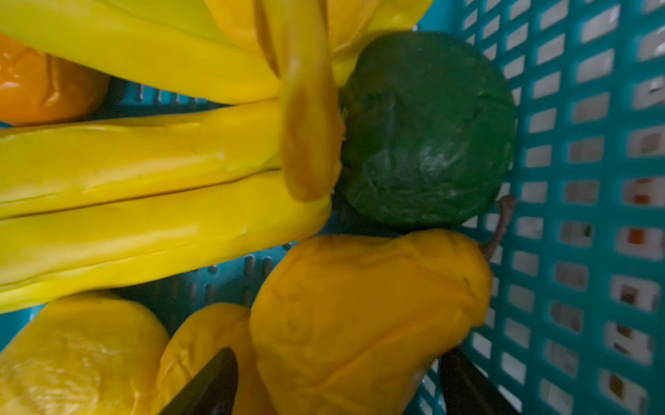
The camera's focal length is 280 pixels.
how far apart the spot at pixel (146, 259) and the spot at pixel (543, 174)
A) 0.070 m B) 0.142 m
B
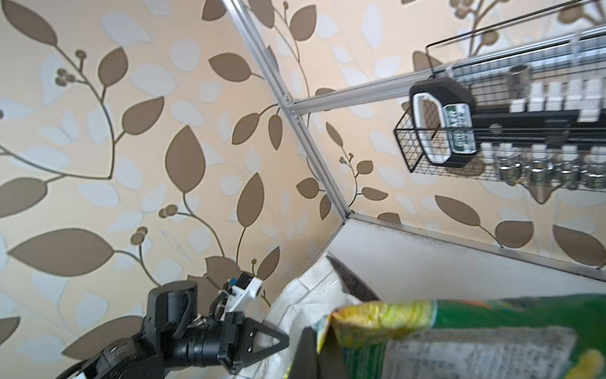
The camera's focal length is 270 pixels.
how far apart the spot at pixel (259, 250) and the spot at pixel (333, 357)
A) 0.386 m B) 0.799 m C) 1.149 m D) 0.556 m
B
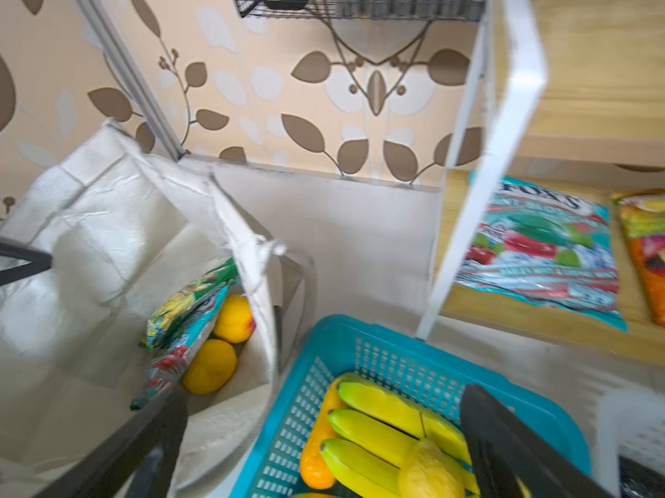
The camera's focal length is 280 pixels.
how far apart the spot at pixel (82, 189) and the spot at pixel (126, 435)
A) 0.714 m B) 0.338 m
B
